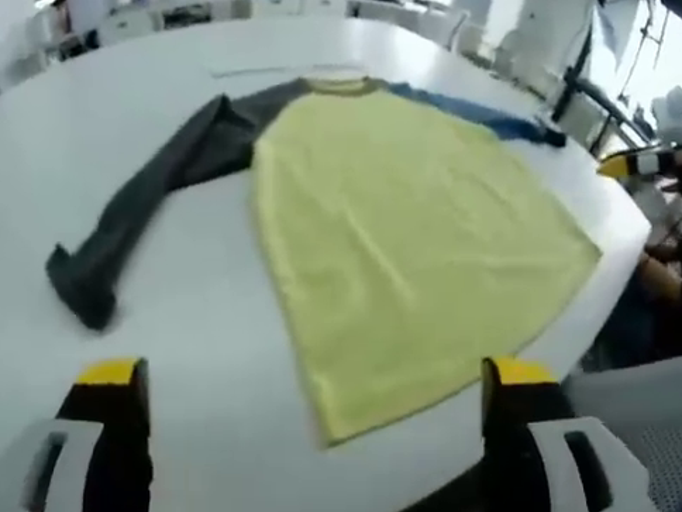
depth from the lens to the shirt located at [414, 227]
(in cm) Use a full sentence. In this image, the depth of the shirt located at [414, 227] is roughly 24.4cm.
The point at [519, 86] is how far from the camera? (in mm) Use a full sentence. The point at [519, 86] appears at a camera distance of 3267mm.
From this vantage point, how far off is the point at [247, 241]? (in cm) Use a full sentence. The distance between the lens and the point at [247, 241] is 21.2cm.
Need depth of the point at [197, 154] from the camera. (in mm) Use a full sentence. The distance between the lens and the point at [197, 154] is 258mm.
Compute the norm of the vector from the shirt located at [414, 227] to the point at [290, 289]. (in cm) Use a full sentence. The vector from the shirt located at [414, 227] to the point at [290, 289] has a length of 11.6cm.
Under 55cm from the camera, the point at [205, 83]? yes
